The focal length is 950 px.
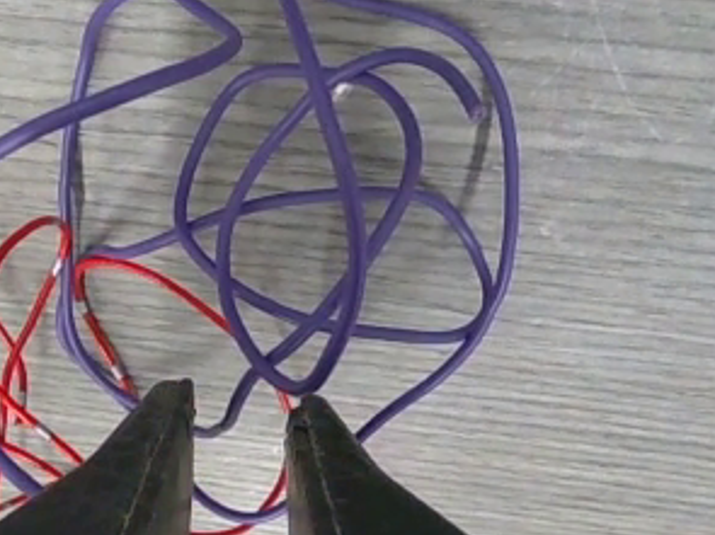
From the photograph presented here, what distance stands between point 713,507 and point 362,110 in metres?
0.102

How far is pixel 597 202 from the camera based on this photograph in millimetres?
152

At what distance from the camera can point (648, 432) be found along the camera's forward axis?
175 millimetres

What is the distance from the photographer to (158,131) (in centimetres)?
14.8

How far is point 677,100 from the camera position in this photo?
0.143 meters

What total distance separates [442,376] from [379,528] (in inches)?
3.16

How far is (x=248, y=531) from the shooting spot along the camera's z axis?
0.634 feet

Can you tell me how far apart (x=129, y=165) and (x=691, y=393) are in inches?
4.07

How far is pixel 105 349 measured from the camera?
0.554 ft

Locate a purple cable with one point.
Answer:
(299, 214)

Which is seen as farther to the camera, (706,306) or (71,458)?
(71,458)

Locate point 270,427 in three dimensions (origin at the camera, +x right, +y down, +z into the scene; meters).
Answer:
(-0.017, 0.030, 0.178)

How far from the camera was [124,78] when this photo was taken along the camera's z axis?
14.4 cm

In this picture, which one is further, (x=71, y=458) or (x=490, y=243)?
(x=71, y=458)

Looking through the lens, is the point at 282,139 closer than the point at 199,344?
Yes

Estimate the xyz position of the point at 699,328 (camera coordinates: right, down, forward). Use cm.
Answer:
(5.6, 1.0, 16.3)

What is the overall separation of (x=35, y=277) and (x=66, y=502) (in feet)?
0.257

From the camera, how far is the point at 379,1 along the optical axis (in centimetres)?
13.6
